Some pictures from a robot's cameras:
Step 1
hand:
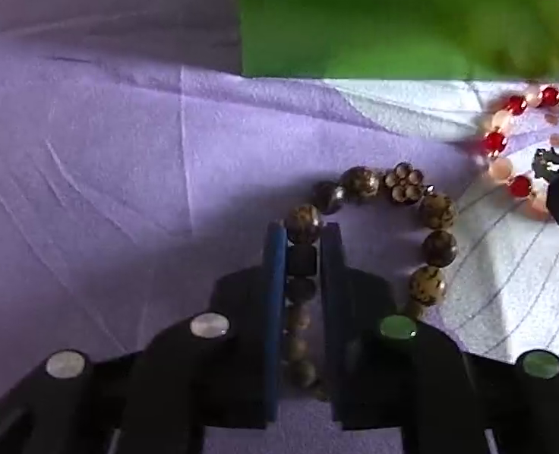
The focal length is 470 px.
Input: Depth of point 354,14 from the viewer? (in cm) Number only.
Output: 12.0
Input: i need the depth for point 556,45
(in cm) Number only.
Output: 13.3
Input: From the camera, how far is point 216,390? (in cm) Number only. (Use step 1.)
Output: 7.7
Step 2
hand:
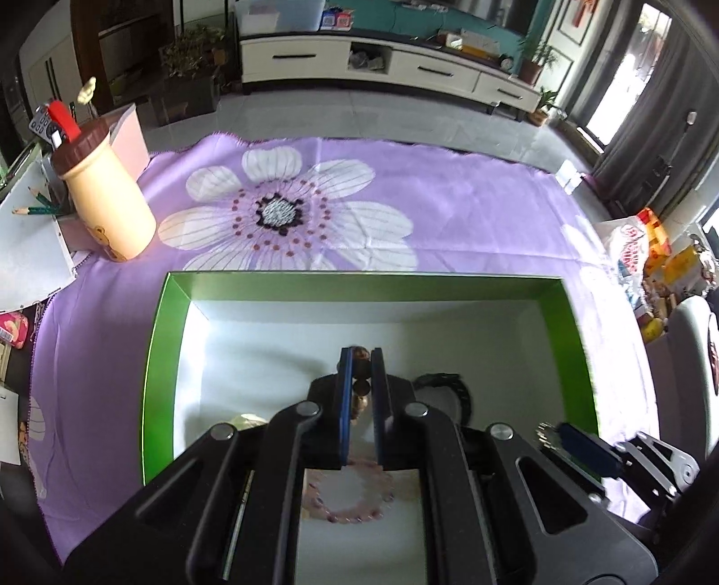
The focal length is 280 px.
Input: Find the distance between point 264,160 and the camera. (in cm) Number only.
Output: 29.7
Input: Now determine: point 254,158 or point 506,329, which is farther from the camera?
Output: point 254,158
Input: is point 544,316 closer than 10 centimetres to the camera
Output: no
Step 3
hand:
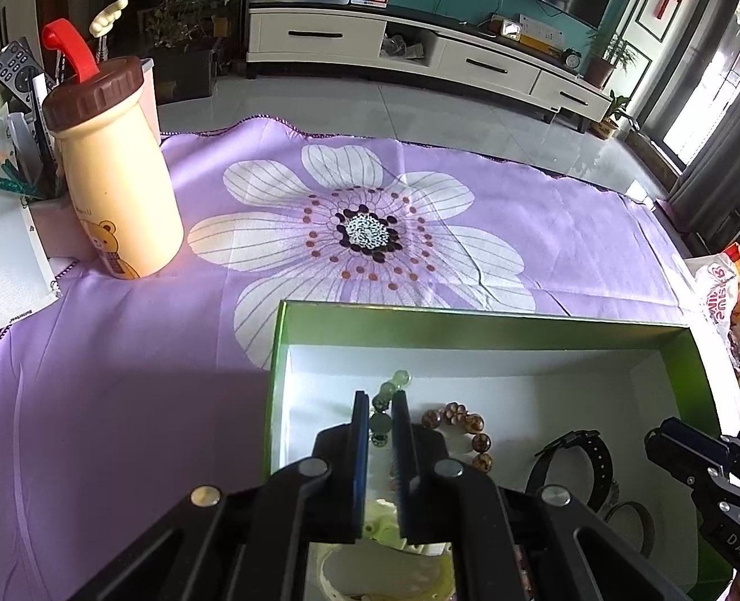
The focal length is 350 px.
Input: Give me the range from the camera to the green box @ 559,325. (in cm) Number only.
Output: 15.4
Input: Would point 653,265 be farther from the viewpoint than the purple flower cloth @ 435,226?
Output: yes
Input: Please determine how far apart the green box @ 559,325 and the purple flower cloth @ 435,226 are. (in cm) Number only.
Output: 15.0
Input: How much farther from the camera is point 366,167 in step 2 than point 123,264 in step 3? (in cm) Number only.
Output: 12.3
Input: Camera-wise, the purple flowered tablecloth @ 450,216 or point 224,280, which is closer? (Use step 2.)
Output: point 224,280
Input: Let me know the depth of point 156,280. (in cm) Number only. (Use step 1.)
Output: 13.4
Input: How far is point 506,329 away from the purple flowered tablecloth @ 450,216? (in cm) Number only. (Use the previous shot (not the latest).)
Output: 13.7
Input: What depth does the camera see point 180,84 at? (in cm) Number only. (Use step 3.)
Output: 109.4
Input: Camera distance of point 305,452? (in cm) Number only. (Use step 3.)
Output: 16.3
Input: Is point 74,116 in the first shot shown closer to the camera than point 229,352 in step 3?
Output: yes
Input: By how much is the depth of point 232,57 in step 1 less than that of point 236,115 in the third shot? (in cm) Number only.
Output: 98.2
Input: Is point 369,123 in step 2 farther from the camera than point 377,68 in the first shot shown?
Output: yes
